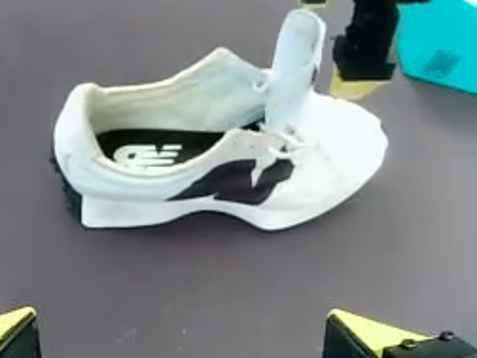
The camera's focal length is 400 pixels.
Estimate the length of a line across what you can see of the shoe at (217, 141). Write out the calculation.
True span ≈ 13.8 cm
Edges: (191, 65), (246, 225)
Apparent span = √((246 − 191)² + (225 − 65)²) = 169 px
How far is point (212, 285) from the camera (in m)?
0.318
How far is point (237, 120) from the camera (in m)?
0.326
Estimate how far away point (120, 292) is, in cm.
30.8
